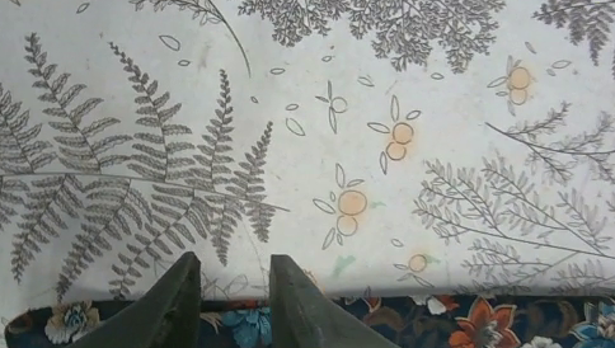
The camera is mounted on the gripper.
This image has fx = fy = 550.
(1) Using depth, how far is pixel (60, 286) from pixel (305, 62) (centimetres)?
Solution: roughly 13.2 centimeters
(2) Depth to pixel (303, 183), please. Measure in centimetres.
Solution: roughly 23.1 centimeters
(3) Please identify which of pixel (328, 9) and pixel (522, 118) is nearest the camera.
Solution: pixel (328, 9)
(4) What's the depth of pixel (113, 70) in this frame (centimetres)?
Solution: roughly 20.2 centimeters
(5) From the camera, how far is pixel (456, 116) (centimetres)?
Solution: roughly 25.1 centimeters
(6) Quick one: depth of pixel (305, 62) (centimetres)?
Solution: roughly 22.6 centimeters
(7) Quick one: depth of pixel (60, 286) (centimetres)?
Solution: roughly 20.2 centimeters
(8) how far apart pixel (303, 183) and pixel (522, 118)
Measure in centimetres.
Solution: roughly 10.7 centimeters
